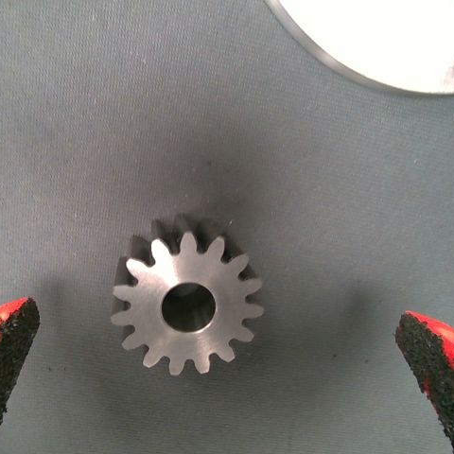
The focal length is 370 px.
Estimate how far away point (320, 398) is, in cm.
13.6
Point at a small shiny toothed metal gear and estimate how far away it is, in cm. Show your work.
Pixel: (200, 323)
Edge pixels: (157, 238), (210, 354)
Apparent size = sqrt((210 - 157)**2 + (354 - 238)**2) = 128 px
Real size ~ 3.5 cm
Depth = focal length * real size / apparent size = 370 * 3.5 / 128 = 10.1 cm
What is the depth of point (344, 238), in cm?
12.1
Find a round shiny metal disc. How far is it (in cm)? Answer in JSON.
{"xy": [419, 46], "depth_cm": 10.1}
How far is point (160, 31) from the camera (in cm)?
10.0
